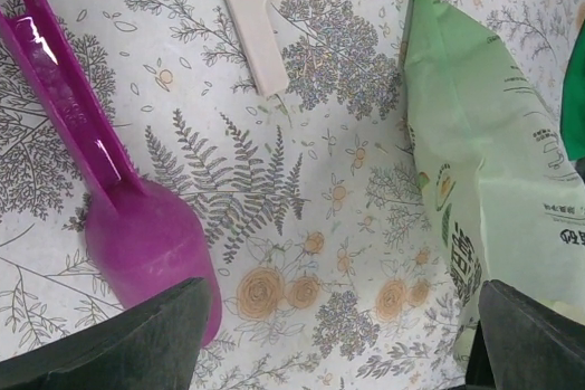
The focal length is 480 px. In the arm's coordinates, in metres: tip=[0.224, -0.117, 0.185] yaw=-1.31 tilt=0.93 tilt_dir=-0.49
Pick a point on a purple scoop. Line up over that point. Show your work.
Purple scoop: at (146, 245)
Spot straight below the gripper: (162, 208)
Error right in the picture ≈ -0.012 m
Error up in the picture ≈ -0.017 m
Picture right, in the arm's axes = (cos(yaw), sin(yaw)) = (cos(-1.31), sin(-1.31)) = (0.258, -0.966)
Picture up, in the arm's axes = (-sin(yaw), cos(yaw)) = (0.966, 0.258)
Move = error right * picture right + error up * picture up = -0.012 * (0.258, -0.966) + (-0.017) * (0.966, 0.258) = (-0.020, 0.007) m
Target = tip + move = (0.224, -0.117) + (-0.020, 0.007) = (0.204, -0.110) m
Distance to move = sqrt((-0.020)^2 + 0.007^2) = 0.021 m
Lined up before moving (within 0.02 m)? 0.021 >= 0.02, so no
